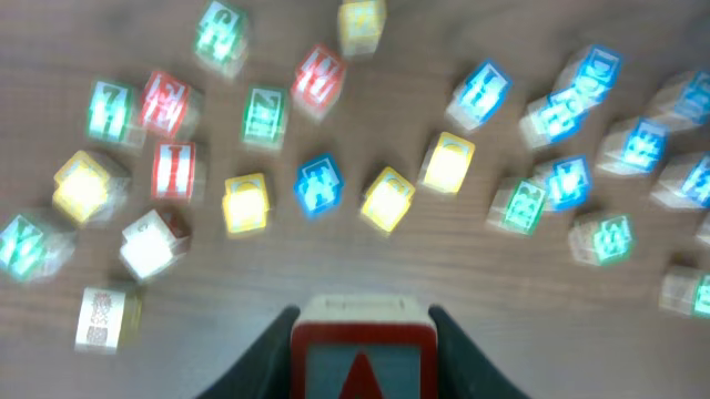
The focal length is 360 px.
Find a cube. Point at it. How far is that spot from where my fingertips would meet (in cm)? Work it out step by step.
Where the fingertips would meet: at (354, 327), depth ≈ 9.5 cm
Cube: at (391, 192), depth ≈ 28.5 cm
Forward = object depth - fingertip depth = 28.5 - 9.5 = 19.0 cm
Right of the fingertips ≈ 2.7 cm
Down from the fingertips ≈ -4.0 cm
Total distance = sqrt(forward^2 + right^2 + down^2) = sqrt(19.0^2 + 2.7^2 + (-4.0)^2) = 19.6 cm
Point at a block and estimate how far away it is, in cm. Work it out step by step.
Location: (449, 155)
Edge pixels: (426, 155), (466, 171)
Apparent size = sqrt((466 - 426)^2 + (171 - 155)^2) = 43 px
Actual size ≈ 3.5 cm
Distance = focal length * actual size / apparent size = 360 * 3.5 / 43 = 29.3 cm
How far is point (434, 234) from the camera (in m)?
0.32
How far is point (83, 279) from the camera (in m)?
0.30
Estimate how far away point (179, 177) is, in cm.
27.2
